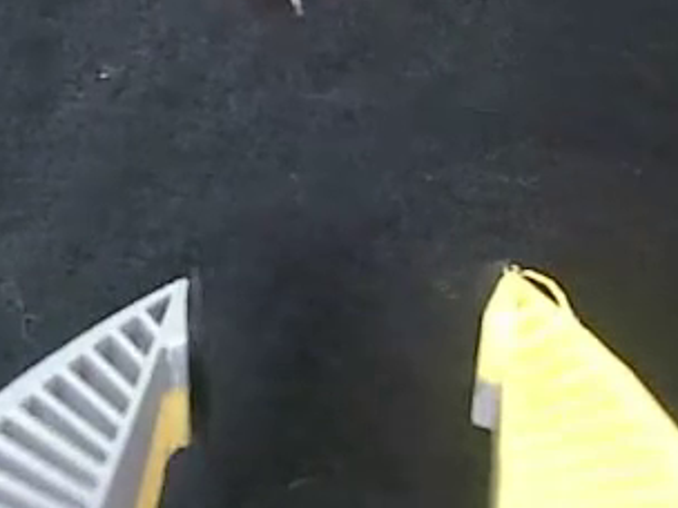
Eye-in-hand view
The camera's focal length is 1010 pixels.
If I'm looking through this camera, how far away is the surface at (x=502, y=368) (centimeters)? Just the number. 11.9
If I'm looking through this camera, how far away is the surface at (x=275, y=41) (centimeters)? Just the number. 15.9
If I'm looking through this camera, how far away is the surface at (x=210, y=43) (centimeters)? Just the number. 15.8
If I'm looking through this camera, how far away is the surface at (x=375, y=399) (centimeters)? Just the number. 16.0
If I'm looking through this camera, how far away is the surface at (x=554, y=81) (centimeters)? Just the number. 16.6
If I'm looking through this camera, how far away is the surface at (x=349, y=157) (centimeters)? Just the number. 16.1
